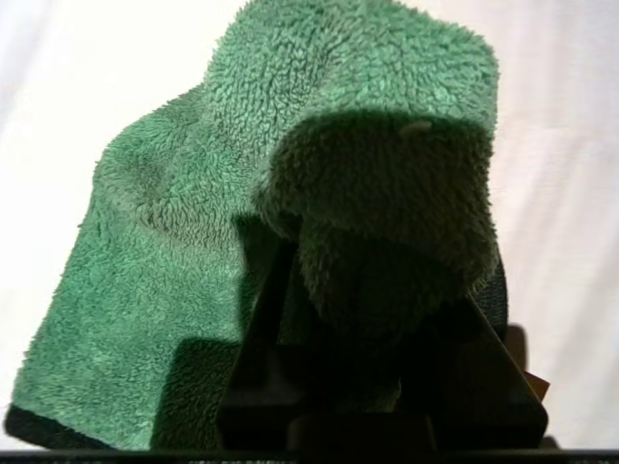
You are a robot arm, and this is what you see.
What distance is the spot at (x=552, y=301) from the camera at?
Close to 15.0 centimeters.
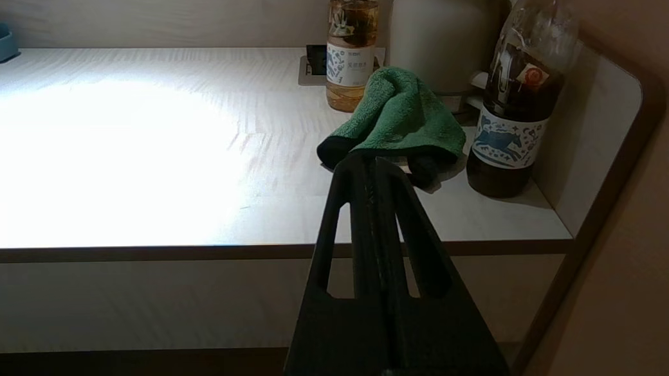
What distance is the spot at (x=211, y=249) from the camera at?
Close to 37.7 centimeters.
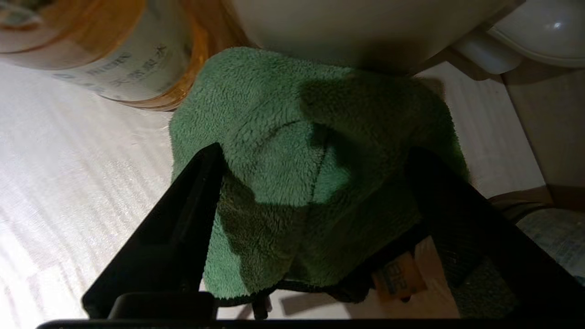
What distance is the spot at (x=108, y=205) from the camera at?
Close to 19.4 centimeters.
